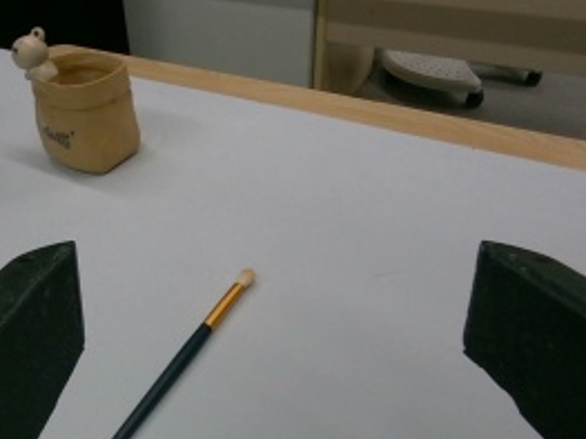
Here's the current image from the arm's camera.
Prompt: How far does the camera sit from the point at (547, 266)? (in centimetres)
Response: approx. 9.1 centimetres

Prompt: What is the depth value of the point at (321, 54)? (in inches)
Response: approx. 60.7 inches

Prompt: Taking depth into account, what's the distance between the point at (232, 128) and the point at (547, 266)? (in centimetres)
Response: approx. 37.8 centimetres

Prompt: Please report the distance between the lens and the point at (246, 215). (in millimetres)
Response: approx. 341 millimetres

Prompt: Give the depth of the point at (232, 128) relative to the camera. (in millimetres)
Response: approx. 444 millimetres

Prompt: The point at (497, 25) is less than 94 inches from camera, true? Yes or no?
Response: yes

